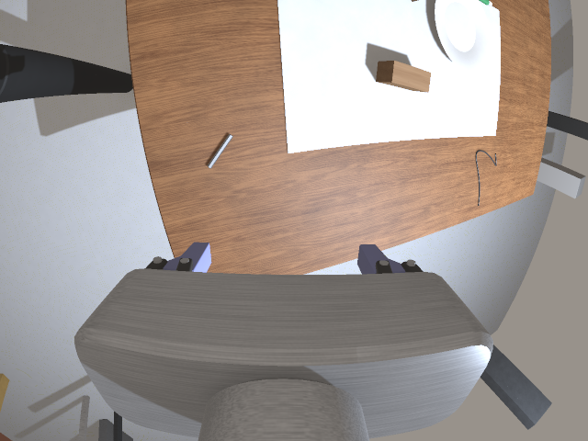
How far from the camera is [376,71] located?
398 mm

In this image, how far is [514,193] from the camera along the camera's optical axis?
717 millimetres

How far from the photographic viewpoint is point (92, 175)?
1091 millimetres

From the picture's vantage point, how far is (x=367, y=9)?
13.56 inches

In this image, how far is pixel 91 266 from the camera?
126.8 cm

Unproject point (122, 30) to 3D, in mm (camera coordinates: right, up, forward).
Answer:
(-757, 838, 866)

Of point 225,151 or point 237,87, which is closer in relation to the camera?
point 237,87

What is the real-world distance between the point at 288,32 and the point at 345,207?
1.011 ft

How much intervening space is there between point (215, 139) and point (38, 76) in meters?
0.343

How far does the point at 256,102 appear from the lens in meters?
0.365

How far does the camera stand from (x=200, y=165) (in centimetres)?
37.7

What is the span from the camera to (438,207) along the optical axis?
59.0 centimetres

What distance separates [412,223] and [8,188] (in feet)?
5.906

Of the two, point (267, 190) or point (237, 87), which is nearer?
point (237, 87)

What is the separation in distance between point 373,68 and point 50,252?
171.8 cm

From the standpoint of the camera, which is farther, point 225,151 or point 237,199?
point 237,199

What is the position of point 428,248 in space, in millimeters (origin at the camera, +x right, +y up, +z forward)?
(1146, -239, 2180)
